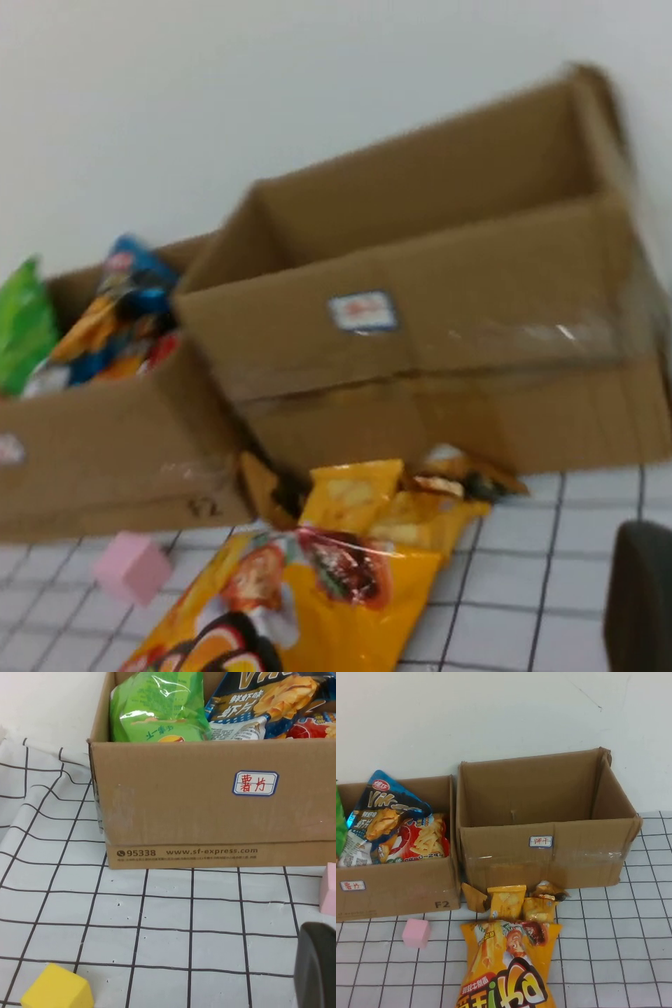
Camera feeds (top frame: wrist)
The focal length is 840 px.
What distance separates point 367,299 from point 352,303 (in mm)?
10

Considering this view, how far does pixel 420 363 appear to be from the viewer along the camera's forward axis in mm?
475

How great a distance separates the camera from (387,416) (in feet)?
1.699

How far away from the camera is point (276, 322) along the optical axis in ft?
1.624

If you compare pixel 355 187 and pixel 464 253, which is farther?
pixel 355 187

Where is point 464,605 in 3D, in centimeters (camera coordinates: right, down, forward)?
(6.7, 14.1, 44.3)

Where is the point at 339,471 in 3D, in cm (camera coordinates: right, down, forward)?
(0.2, 8.9, 55.5)

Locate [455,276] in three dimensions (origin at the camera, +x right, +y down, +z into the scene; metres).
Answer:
(0.061, -0.030, 0.430)

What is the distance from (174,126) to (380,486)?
0.348 meters

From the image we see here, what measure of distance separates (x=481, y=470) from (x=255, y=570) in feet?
0.470

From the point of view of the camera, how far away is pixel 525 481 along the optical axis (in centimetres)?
49.8

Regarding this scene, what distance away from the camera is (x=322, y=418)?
21.20 inches

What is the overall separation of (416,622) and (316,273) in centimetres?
19.4

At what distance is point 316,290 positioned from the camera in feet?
1.537

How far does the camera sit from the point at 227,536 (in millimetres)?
597

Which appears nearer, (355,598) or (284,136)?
(355,598)

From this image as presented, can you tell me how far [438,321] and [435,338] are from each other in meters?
0.012

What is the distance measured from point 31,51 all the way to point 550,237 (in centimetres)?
48.4

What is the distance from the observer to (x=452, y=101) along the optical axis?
60.0 cm

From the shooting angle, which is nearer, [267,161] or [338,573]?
[338,573]

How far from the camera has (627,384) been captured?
446mm
